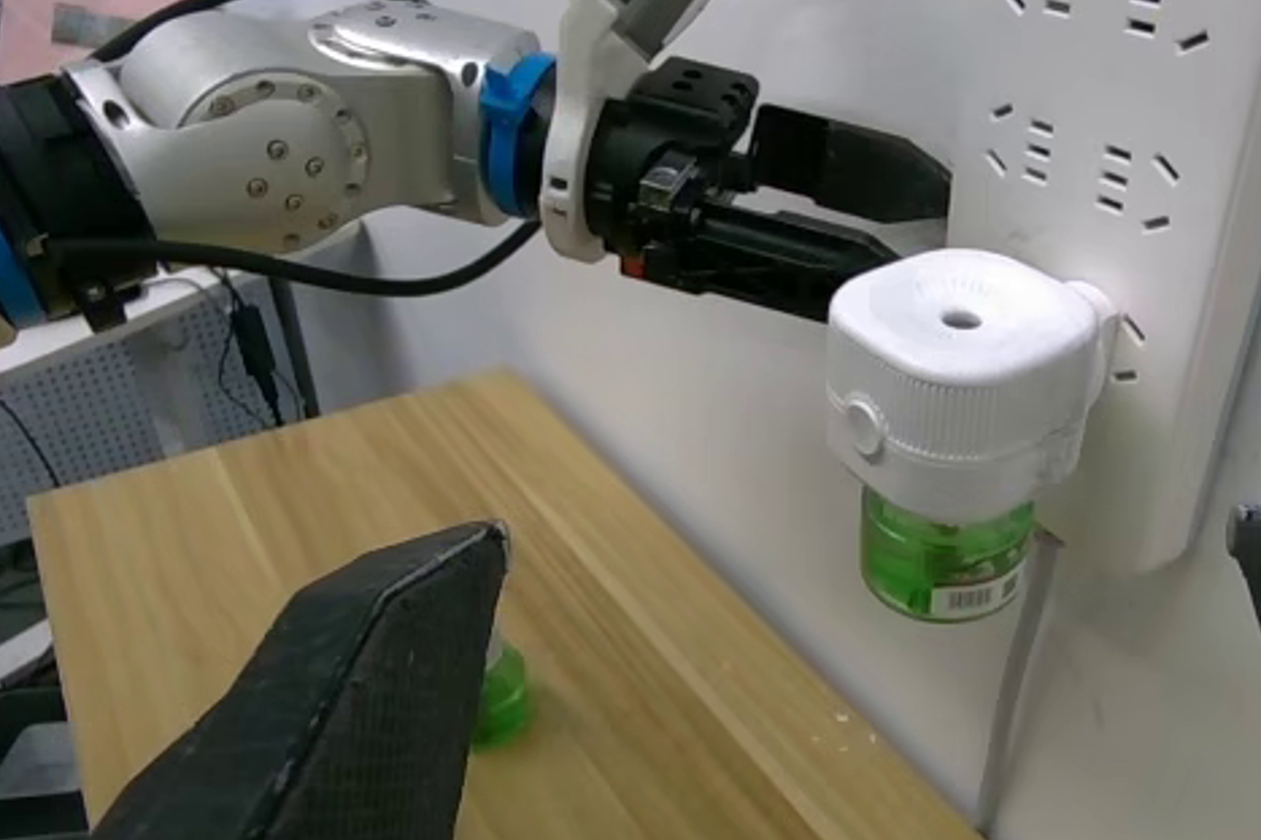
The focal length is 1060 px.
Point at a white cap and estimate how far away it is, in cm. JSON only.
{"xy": [965, 371], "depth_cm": 20.8}
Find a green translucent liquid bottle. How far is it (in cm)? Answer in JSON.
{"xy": [935, 573], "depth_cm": 24.2}
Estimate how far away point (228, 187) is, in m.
0.281
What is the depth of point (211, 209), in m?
0.282
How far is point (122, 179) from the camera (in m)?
0.271
